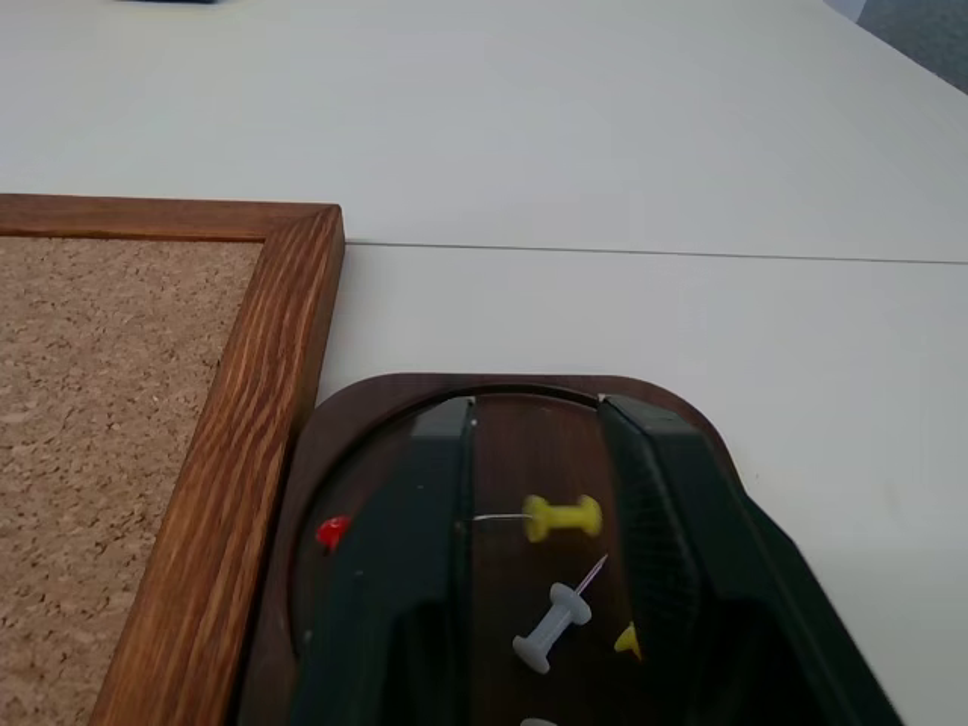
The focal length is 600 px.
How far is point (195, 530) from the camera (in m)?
0.105
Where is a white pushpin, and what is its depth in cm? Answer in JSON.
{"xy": [552, 623], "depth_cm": 10.0}
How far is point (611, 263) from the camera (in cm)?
19.1
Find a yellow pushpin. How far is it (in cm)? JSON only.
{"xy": [560, 519], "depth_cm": 11.5}
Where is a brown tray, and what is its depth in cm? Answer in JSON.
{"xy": [499, 390], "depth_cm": 13.9}
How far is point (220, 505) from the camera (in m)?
0.109
